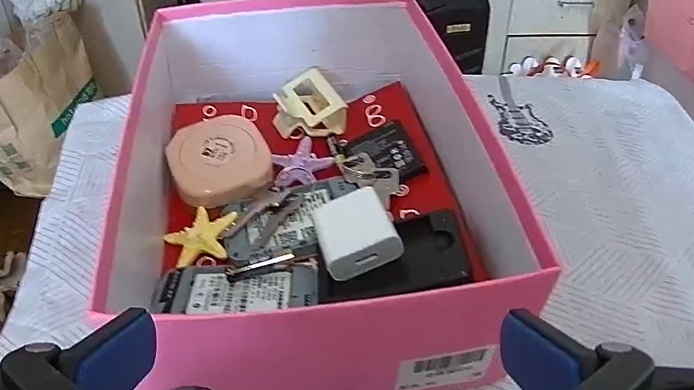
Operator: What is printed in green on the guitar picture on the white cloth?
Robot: The guitar picture on the cloth is not green; it is dark grey or black.
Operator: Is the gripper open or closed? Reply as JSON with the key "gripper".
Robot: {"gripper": "open"}
Operator: Would you say the white charger at x=357, y=241 is wider than 100mm? (Y/N)
Robot: N
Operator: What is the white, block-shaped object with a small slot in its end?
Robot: It is a white charger plug with a port.
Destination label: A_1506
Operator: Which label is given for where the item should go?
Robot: The item should go to the place labelled A_1506.
Operator: nearer the camera? the white charger at x=357, y=241 or the white-clothed table at x=628, y=202
Robot: the white charger
